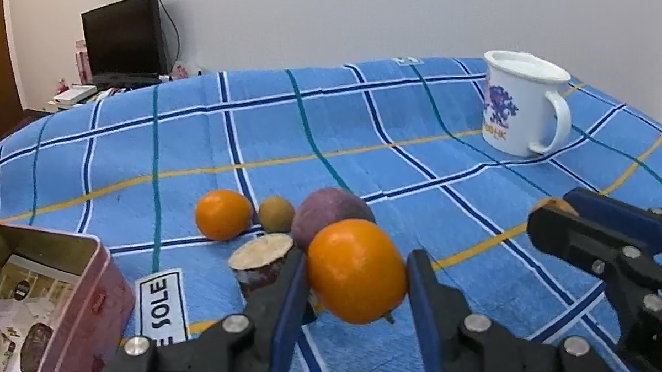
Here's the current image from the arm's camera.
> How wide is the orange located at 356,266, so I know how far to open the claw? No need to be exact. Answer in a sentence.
In reality, the orange located at 356,266 is 3cm wide.
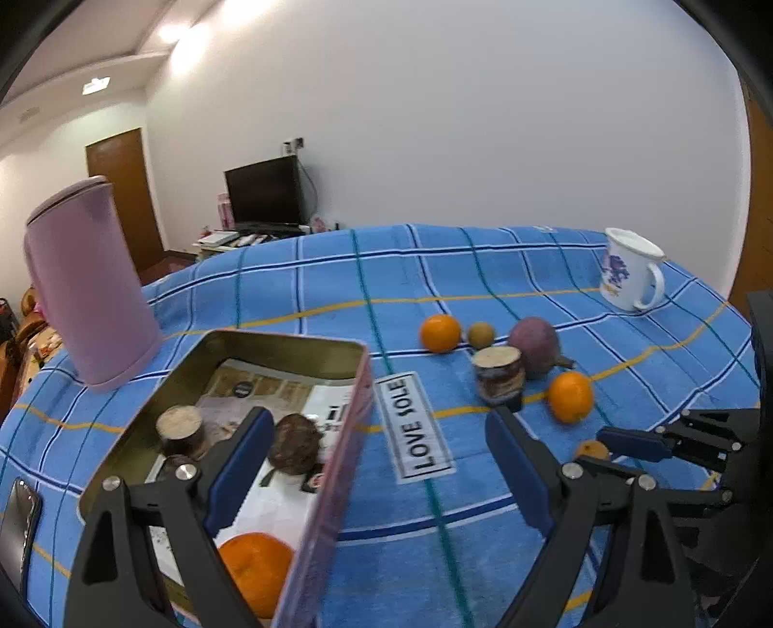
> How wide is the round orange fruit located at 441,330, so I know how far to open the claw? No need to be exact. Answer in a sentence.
In reality, the round orange fruit located at 441,330 is 4cm wide.
